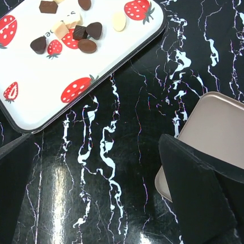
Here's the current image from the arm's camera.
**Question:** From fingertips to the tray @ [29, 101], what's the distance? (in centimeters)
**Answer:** 30.3 cm.

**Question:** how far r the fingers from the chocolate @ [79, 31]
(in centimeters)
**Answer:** 32.4 cm.

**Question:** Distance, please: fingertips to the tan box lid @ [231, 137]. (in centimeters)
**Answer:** 28.3 cm.

